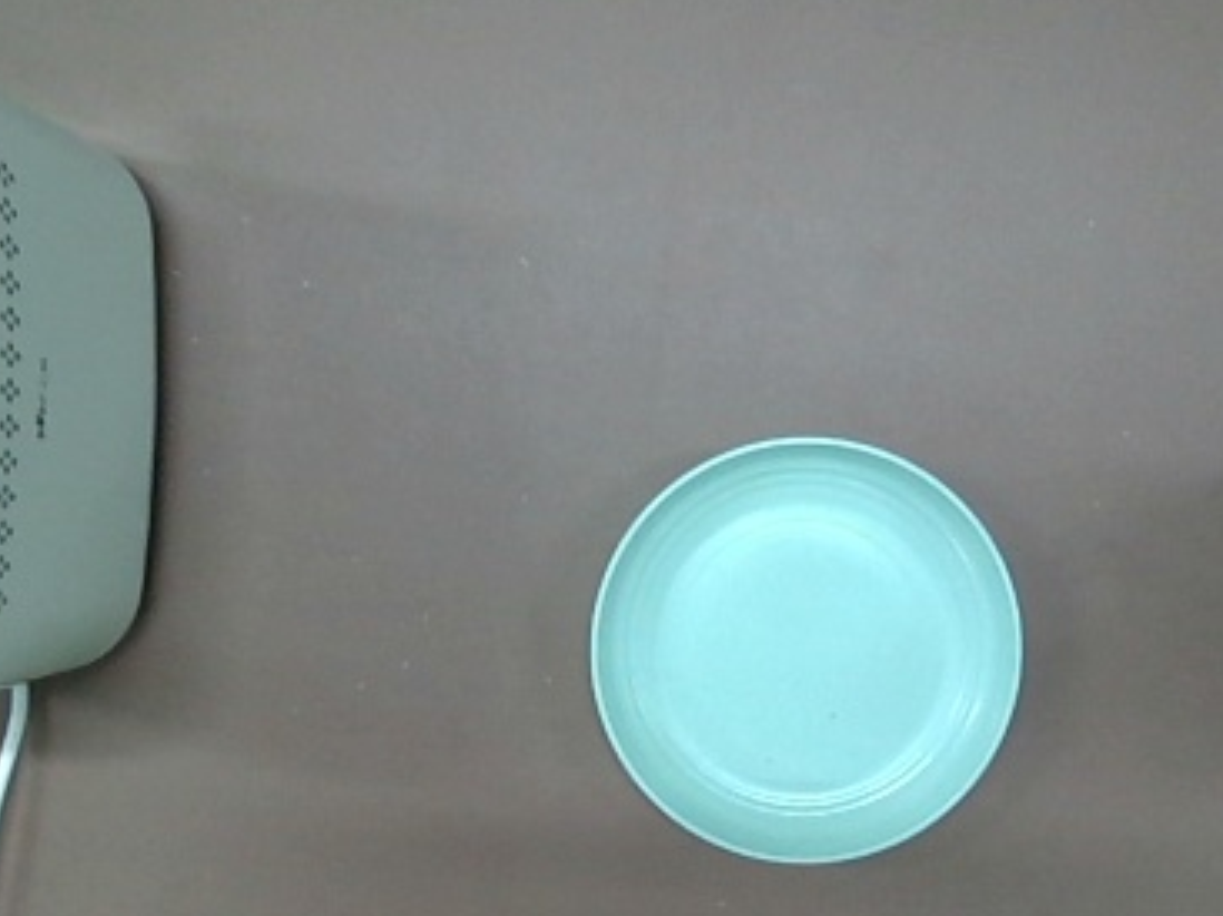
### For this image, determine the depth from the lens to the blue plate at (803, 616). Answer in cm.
about 61.8 centimetres

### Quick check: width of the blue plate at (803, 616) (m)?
about 0.199 metres

